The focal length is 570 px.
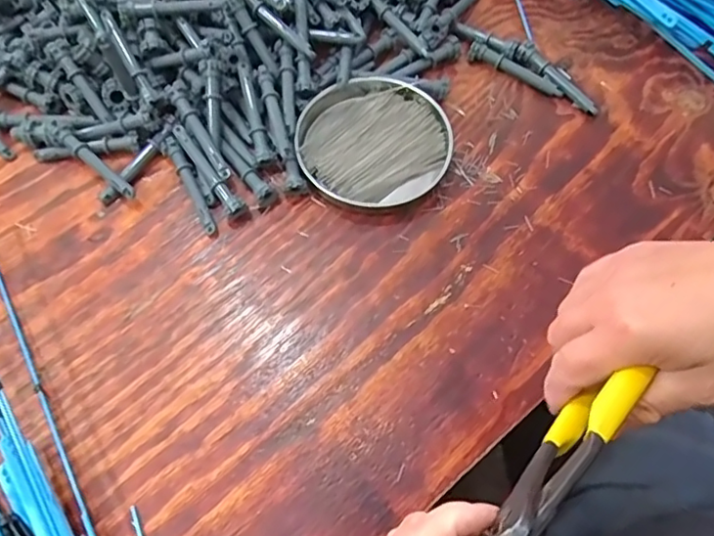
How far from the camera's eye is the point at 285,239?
18.66 inches

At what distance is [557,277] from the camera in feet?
1.503

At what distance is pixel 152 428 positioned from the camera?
40.7 centimetres

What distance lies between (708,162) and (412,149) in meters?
0.268

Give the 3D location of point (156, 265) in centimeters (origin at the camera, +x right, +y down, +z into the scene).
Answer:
(-16.2, -0.2, 46.3)

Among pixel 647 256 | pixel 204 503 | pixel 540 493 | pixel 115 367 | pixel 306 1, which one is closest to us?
pixel 540 493

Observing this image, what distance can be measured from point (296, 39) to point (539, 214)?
0.858ft

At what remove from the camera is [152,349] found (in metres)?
0.433

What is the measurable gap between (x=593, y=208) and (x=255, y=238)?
28.8 cm

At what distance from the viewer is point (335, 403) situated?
416 millimetres

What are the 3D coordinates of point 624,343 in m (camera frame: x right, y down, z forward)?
(0.116, 0.033, 0.246)

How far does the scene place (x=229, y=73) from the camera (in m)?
0.506

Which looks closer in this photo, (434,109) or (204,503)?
(204,503)

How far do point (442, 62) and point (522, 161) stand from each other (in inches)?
5.22

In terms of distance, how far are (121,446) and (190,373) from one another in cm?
6.7

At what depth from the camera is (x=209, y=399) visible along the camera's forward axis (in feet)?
1.362

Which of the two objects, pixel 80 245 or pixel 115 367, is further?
pixel 80 245

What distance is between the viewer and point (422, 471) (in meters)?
0.396

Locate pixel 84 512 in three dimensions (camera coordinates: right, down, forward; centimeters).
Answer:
(-18.2, 16.3, 38.1)

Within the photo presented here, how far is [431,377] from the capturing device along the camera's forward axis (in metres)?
0.425

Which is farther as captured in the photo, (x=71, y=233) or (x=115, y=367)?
(x=71, y=233)

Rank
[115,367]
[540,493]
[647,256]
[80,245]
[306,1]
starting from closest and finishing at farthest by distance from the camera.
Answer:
[540,493] → [647,256] → [115,367] → [80,245] → [306,1]

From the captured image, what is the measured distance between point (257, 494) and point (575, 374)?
0.236 metres
